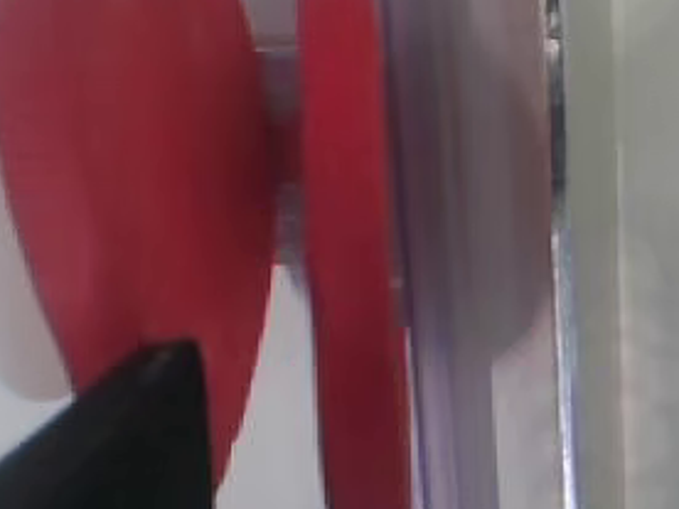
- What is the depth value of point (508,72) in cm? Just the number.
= 18.5
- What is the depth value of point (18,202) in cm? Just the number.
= 12.3
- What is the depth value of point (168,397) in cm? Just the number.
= 11.3
